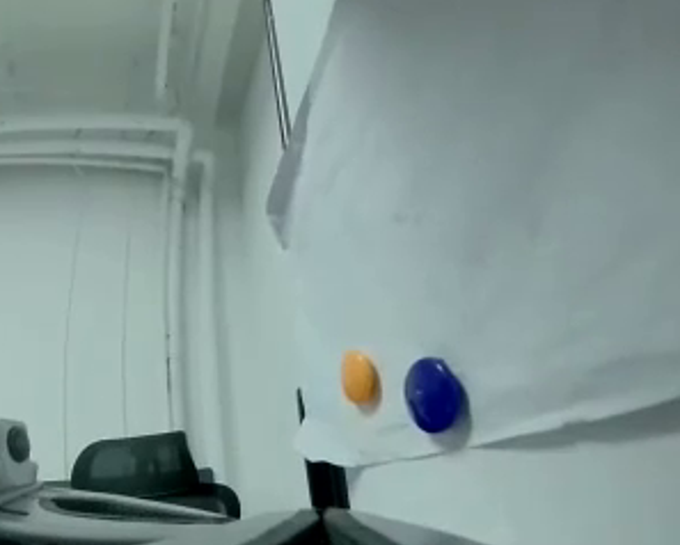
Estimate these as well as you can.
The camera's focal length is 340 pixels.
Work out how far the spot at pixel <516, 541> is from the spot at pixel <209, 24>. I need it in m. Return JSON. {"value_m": 2.45}
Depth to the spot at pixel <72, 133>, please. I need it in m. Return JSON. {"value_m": 1.71}
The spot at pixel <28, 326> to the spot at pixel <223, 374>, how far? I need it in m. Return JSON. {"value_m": 1.09}
